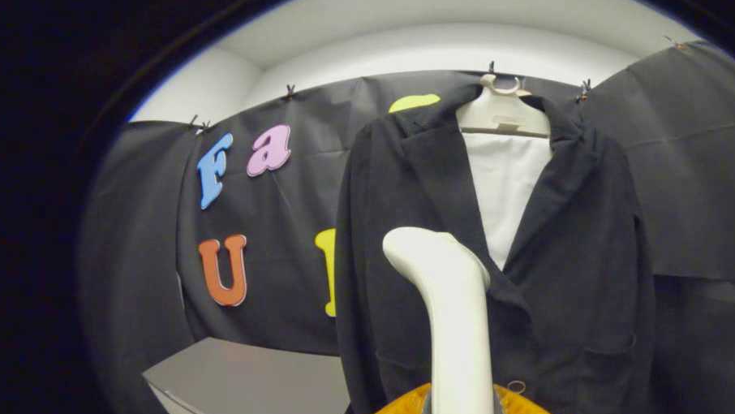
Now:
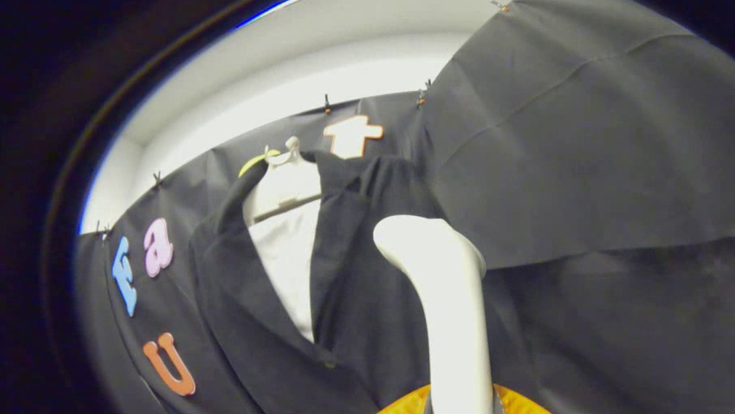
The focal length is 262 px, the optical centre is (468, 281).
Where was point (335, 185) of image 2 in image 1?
[568, 131]
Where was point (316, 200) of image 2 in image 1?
[543, 138]
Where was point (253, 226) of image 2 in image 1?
[466, 134]
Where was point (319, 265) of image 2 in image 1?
[544, 194]
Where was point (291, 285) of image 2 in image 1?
[499, 203]
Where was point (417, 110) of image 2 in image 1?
[576, 104]
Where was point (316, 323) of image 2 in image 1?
[518, 251]
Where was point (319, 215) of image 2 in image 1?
[550, 150]
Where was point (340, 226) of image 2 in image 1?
[575, 166]
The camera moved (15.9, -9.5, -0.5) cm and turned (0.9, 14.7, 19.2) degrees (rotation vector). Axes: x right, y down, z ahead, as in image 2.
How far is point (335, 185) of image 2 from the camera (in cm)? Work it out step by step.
Same point in image 1: (568, 131)
Lens distortion: too large to triangulate
Estimated depth ~ 29.9 cm
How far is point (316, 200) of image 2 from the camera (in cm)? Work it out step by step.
Same point in image 1: (543, 138)
Lens distortion: too large to triangulate
Estimated depth ~ 30.3 cm
